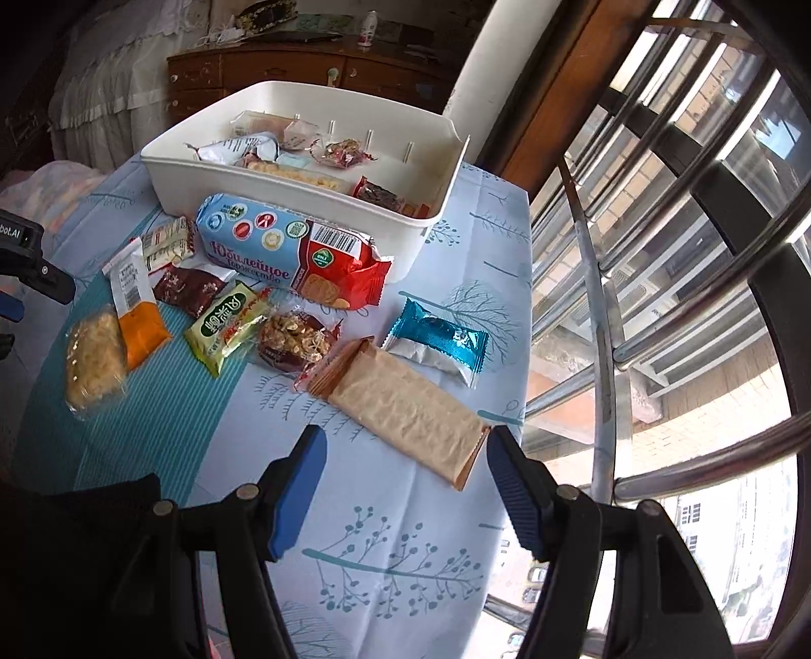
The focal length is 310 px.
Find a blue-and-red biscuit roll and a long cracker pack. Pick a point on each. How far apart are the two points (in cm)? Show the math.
Blue-and-red biscuit roll: pixel (289, 254), depth ≈ 20.2 cm
Long cracker pack: pixel (406, 406), depth ≈ 21.7 cm
Difference in the image plane ≈ 13.6 cm
Depth difference = 21.7 - 20.2 = 1.5 cm
Straight-line distance = √(difference in the image plane² + depth difference²) = √(13.6² + 1.5²) = 13.7 cm
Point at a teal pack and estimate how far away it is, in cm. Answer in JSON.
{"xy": [436, 345], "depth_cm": 24.0}
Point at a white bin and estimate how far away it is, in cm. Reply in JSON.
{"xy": [304, 198], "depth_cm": 19.9}
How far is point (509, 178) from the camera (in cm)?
56.8
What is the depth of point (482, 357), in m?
0.254
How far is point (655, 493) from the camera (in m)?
0.136
